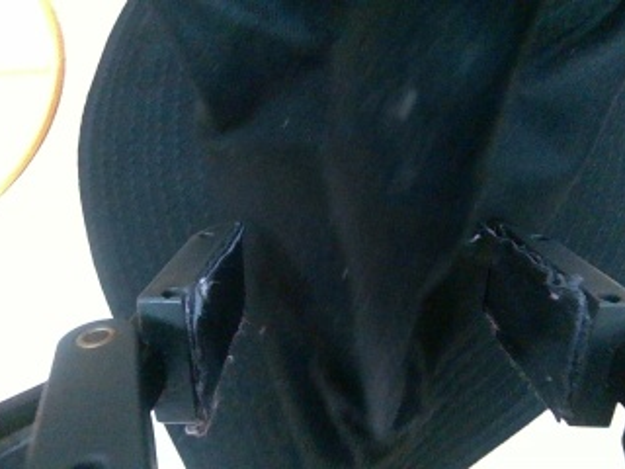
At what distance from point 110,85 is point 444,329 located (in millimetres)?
162

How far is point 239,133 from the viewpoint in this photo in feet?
0.552

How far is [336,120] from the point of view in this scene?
0.163m

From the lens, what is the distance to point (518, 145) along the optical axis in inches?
6.27

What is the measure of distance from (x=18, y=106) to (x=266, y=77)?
0.109 metres

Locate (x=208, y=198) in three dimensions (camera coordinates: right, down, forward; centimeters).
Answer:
(-4.1, -1.4, 16.7)

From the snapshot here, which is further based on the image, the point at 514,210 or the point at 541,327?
the point at 514,210

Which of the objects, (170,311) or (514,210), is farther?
(514,210)

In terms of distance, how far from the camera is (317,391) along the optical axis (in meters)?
0.147

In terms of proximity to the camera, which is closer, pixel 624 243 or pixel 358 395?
pixel 358 395

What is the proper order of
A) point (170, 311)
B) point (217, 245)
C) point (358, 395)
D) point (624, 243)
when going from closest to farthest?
point (170, 311) < point (217, 245) < point (358, 395) < point (624, 243)

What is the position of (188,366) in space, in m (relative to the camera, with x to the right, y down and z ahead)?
(-0.021, 0.022, 0.071)

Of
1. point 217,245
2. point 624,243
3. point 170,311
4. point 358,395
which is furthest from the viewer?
point 624,243

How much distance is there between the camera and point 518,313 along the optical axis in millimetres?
88

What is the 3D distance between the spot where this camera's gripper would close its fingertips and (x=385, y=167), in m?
0.060

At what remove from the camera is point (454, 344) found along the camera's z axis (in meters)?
0.146

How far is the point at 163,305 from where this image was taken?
68 mm

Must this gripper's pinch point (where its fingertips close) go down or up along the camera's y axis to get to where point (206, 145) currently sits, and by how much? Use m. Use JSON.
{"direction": "up", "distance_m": 0.042}

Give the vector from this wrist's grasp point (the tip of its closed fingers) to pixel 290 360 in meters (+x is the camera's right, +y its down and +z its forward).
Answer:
(-0.020, 0.038, 0.039)

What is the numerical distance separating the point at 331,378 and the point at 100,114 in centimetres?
13.7

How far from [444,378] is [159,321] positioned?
0.111 metres

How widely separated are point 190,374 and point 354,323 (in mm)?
86

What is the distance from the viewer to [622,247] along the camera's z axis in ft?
0.551

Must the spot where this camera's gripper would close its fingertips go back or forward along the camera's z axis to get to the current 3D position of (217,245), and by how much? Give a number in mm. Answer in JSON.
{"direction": "back", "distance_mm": 21}

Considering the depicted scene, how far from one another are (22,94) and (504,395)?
0.229 meters

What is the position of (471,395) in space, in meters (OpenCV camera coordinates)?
(0.056, 0.057, 0.147)

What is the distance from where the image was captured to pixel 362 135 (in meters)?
0.161
